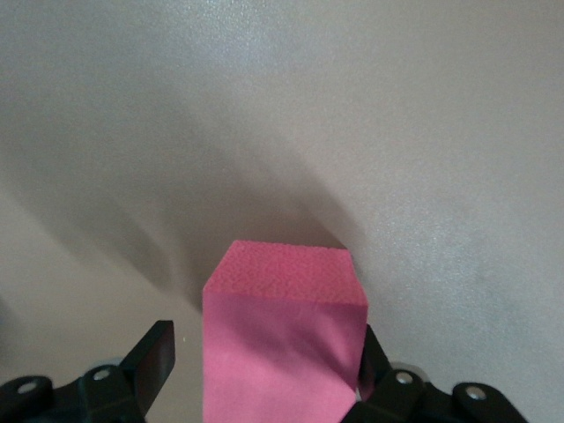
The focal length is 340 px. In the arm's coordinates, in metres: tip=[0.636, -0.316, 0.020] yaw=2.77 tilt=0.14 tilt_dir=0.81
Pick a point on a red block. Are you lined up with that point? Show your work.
Red block: at (282, 348)
Going straight down, the gripper lands at: (263, 344)
Gap right in the image: about 0.012 m
Gap up in the image: about 0.022 m
Image right, in the arm's axes = (cos(yaw), sin(yaw)) = (cos(2.77), sin(2.77)) = (-0.932, 0.363)
Image up, in the arm's axes = (-sin(yaw), cos(yaw)) = (-0.363, -0.932)
Move = gap right * image right + gap up * image up = 0.012 * (-0.932, 0.363) + 0.022 * (-0.363, -0.932) = (-0.019, -0.016) m
New position = tip + move = (0.636, -0.316) + (-0.019, -0.016) = (0.617, -0.332) m
Length of the move = sqrt((-0.019)^2 + (-0.016)^2) = 0.025 m
Lined up (within 0.02 m)? 0.025 >= 0.02, so no
